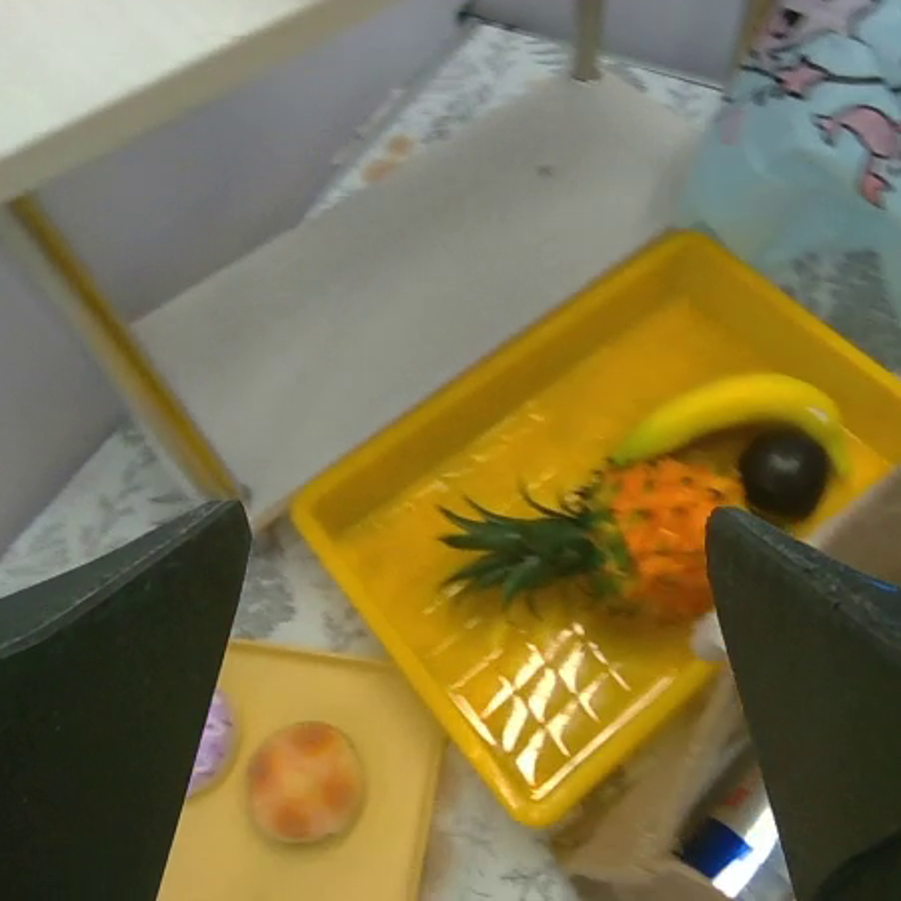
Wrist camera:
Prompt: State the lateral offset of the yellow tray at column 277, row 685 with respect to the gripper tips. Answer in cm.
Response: Left by 13 centimetres.

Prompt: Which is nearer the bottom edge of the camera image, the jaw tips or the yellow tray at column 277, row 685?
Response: The yellow tray at column 277, row 685.

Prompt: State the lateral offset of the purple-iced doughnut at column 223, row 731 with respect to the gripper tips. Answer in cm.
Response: Left by 15 centimetres.

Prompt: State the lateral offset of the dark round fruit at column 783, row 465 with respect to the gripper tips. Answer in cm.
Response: Right by 19 centimetres.

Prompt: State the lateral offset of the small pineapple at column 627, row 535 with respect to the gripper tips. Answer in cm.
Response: Right by 8 centimetres.

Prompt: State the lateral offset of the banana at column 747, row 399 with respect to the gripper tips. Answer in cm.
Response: Right by 17 centimetres.

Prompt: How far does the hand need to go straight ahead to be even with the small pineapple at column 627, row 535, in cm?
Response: 16 centimetres.

